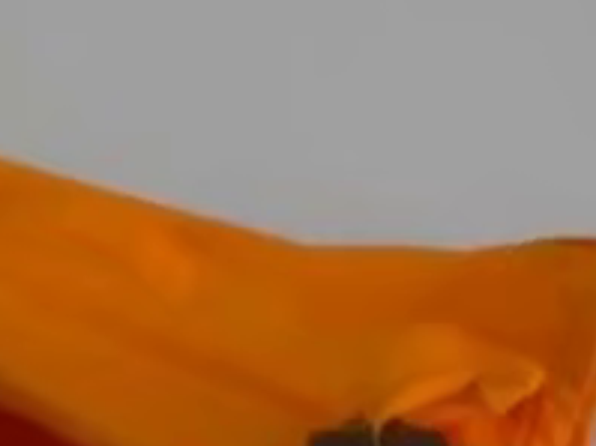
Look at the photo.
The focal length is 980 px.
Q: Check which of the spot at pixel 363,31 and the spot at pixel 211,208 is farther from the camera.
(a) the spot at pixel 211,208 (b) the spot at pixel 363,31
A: (b)
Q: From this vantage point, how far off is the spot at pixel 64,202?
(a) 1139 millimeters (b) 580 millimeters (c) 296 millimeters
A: (c)
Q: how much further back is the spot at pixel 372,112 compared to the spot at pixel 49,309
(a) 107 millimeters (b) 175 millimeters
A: (a)
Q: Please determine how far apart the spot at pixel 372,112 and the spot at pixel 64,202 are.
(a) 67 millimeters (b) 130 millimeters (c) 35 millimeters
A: (b)
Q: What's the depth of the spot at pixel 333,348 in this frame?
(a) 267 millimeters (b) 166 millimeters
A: (a)
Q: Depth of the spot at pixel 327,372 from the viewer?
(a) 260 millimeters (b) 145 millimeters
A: (a)
